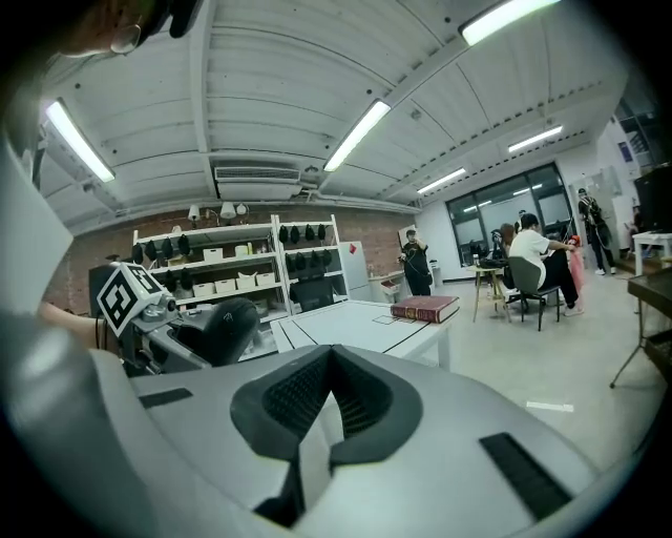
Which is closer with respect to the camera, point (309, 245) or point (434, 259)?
point (309, 245)

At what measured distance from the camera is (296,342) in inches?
21.43

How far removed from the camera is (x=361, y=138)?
158.3cm

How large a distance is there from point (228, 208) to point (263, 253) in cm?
82.6

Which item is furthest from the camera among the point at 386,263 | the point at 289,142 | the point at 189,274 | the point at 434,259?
the point at 434,259

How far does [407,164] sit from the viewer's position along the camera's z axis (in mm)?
2827

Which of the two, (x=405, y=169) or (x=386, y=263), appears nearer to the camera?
(x=405, y=169)

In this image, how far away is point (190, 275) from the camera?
5.025 ft

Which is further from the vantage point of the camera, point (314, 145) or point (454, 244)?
point (454, 244)

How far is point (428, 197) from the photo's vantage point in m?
4.582

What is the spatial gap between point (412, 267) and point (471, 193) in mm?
3505

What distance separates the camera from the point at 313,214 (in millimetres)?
3262

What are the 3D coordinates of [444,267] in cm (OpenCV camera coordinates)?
(351.8, 4.7, 452.0)

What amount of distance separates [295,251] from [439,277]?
439.2 cm

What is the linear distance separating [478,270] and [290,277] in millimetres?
2487

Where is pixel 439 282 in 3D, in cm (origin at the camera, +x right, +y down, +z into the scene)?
(322.0, 50.1, 438.6)

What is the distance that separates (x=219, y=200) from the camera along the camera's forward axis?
229.7 cm

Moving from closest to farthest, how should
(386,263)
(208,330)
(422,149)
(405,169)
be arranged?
(208,330) → (422,149) → (405,169) → (386,263)

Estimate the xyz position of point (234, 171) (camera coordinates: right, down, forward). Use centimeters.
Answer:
(-144.7, -135.4, 185.5)

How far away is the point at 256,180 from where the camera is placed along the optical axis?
2.108 metres

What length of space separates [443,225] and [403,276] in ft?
8.457

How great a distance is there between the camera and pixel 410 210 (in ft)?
15.010

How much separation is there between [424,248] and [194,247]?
396.7 cm
